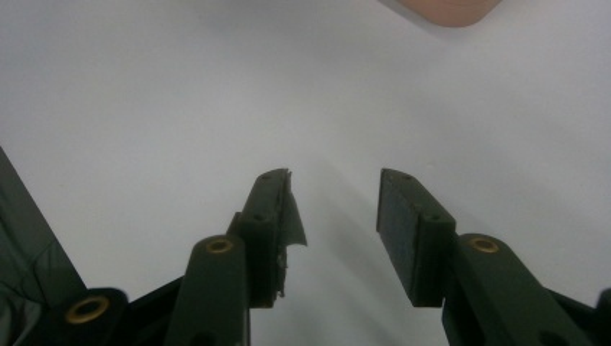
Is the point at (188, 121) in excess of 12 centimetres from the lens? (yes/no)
Yes.

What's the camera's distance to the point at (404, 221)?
8.1 centimetres.

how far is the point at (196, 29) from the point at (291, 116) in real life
8.6 centimetres.

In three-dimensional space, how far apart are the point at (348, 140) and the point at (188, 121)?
8.6 centimetres.

